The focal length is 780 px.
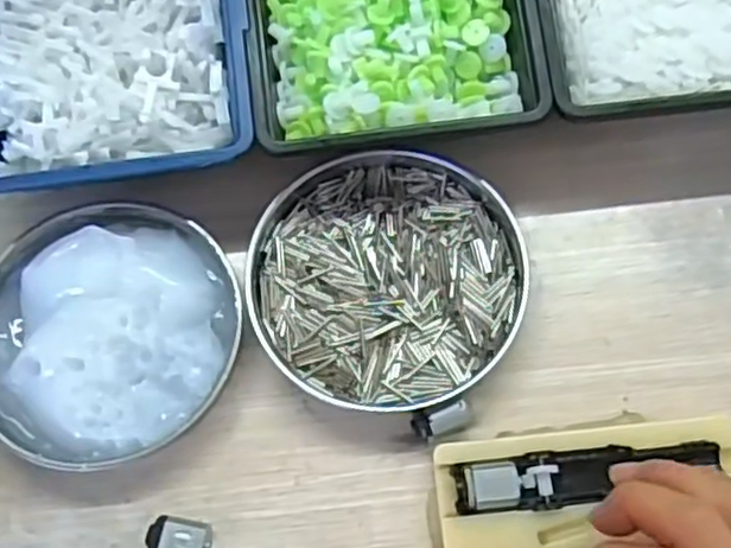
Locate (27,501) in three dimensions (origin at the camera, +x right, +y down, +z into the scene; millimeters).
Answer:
(-160, 108, 373)

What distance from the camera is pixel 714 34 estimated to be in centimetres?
38.6

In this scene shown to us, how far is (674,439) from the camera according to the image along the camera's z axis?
35.0cm

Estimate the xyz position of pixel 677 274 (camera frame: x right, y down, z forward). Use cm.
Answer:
(16.2, 0.0, 40.0)

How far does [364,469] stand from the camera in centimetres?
37.3

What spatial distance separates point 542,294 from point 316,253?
0.390 feet

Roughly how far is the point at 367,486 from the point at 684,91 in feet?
0.810

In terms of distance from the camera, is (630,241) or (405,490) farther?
(630,241)

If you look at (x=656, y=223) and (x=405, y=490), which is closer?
(x=405, y=490)

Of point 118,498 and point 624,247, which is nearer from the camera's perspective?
point 118,498

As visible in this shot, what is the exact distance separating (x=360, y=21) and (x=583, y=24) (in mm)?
114

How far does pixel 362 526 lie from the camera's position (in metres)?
0.362

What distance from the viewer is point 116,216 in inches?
16.17

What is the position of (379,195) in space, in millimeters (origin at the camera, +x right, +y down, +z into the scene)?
(7, -42, 410)

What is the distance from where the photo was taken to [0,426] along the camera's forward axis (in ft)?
1.234

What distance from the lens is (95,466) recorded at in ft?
1.173

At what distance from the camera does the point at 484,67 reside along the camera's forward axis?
1.318ft

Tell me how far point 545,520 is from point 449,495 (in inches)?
1.71

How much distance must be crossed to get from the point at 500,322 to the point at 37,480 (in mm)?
235

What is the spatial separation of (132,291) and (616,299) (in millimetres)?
243

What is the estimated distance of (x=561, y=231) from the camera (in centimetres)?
41.0
